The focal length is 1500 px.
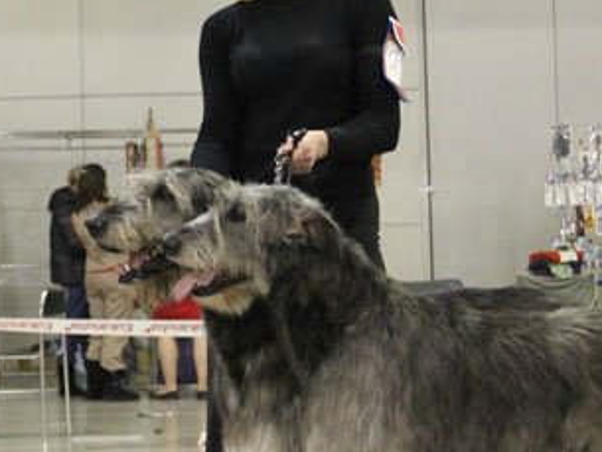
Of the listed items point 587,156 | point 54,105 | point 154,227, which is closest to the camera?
point 154,227

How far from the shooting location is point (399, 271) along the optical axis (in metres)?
14.2

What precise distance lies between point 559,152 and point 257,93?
333 inches

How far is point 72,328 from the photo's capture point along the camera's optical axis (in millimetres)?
7528

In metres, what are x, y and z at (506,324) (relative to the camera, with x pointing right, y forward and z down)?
(0.44, 3.26, 0.21)

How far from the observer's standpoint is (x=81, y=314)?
10.9 meters

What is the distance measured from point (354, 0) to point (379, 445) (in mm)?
1038

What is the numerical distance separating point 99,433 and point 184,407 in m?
1.51

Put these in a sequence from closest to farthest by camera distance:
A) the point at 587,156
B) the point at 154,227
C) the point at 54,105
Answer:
the point at 154,227, the point at 587,156, the point at 54,105

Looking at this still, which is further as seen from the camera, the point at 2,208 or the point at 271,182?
the point at 2,208

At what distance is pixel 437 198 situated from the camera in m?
14.3

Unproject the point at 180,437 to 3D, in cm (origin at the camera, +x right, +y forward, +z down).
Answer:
(-70, 864, 123)

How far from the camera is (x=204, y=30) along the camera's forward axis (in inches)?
142

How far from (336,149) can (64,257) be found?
7818mm

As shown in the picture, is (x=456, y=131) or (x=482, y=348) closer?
(x=482, y=348)

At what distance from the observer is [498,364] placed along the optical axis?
320 cm

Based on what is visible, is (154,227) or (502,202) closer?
(154,227)

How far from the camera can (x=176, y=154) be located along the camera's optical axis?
12992 mm

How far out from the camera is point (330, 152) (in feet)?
10.9

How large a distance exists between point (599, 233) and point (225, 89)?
8.03 meters

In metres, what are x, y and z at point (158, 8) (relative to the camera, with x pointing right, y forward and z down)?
(-1.33, 13.94, -2.02)

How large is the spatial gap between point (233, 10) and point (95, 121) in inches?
409

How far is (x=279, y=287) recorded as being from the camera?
3.06 metres
